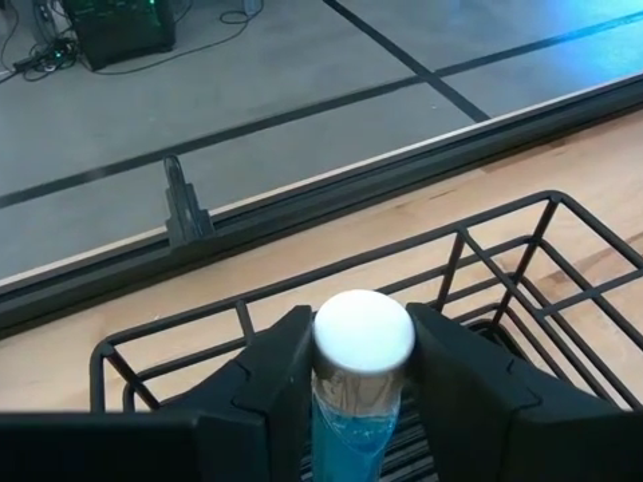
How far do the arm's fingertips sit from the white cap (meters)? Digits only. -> 0.014
